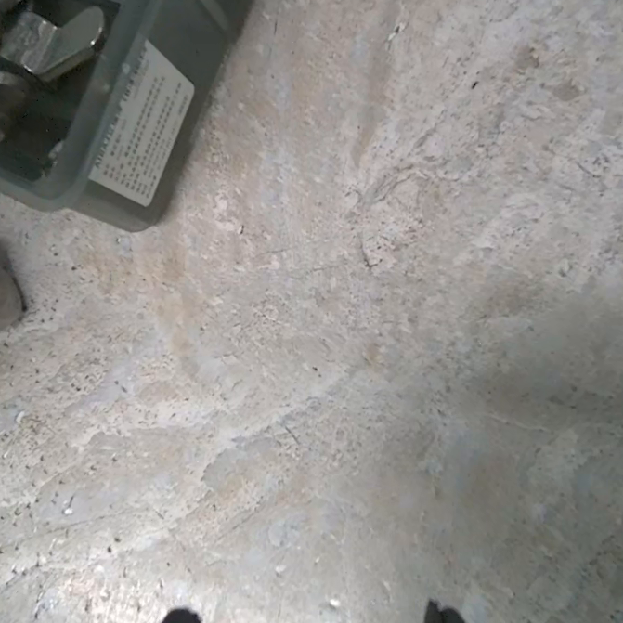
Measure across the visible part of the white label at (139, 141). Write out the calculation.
Real span ≈ 3.4 cm
Edge pixels: (119, 192), (172, 64)
Apparent span = √((172 - 119)² + (192 - 64)²) = 139 px
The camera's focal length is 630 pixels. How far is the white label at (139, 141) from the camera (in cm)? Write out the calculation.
Distance = focal length × real span / apparent span = 630 × 3.4 / 139 = 15.4 cm
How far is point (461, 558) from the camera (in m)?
0.15
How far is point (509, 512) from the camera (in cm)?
14.9
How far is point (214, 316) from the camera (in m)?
0.18
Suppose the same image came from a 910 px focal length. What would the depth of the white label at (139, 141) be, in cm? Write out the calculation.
Distance = focal length × real span / apparent span = 910 × 3.4 / 139 = 22.3 cm
